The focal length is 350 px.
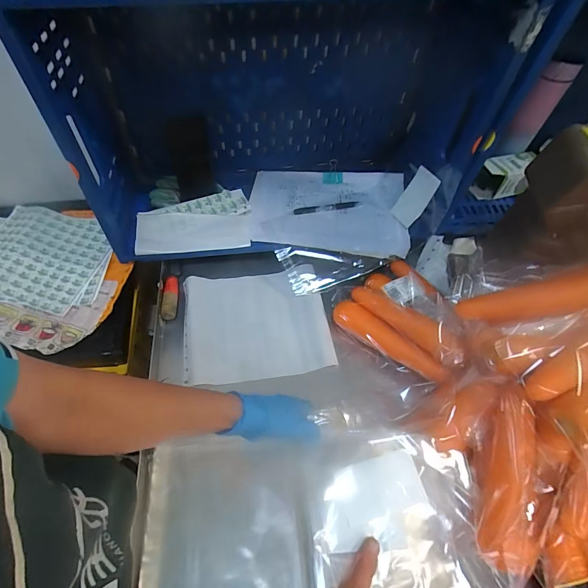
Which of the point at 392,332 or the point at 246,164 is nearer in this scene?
the point at 392,332

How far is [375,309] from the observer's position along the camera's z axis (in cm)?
58.3

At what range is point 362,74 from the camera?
655 mm

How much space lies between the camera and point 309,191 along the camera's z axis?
73.3 centimetres

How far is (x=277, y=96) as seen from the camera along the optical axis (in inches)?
25.62

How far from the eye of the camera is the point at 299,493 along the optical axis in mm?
440

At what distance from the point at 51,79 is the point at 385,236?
567mm

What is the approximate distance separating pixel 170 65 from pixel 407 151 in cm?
46.9

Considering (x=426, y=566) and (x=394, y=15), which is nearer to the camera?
(x=426, y=566)

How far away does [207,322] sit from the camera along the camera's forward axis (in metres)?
0.62

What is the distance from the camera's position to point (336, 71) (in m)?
0.64

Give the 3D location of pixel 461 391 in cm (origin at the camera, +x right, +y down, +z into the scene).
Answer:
(22.3, 13.2, 49.9)

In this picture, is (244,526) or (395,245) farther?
(395,245)

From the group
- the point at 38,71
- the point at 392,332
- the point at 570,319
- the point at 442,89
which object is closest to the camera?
the point at 38,71

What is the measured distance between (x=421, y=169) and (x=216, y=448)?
583 mm

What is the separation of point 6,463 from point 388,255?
598 millimetres

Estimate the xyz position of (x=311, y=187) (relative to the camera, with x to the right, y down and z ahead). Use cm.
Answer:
(3.4, -22.4, 74.0)

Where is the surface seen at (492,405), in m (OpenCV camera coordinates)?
(0.243, 0.139, 0.463)

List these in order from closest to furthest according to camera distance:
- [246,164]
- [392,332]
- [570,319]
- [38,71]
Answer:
[38,71], [570,319], [392,332], [246,164]

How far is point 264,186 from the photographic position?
2.419ft

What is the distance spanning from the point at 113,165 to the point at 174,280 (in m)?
0.23

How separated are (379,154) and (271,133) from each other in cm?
23.7

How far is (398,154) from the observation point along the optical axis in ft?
2.40
